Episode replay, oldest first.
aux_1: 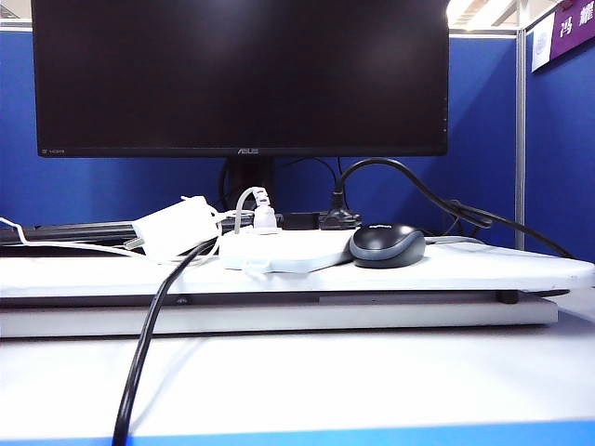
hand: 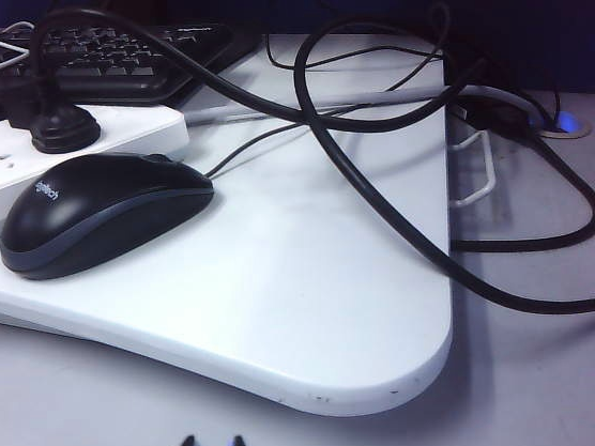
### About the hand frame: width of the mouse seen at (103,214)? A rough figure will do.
6 centimetres.

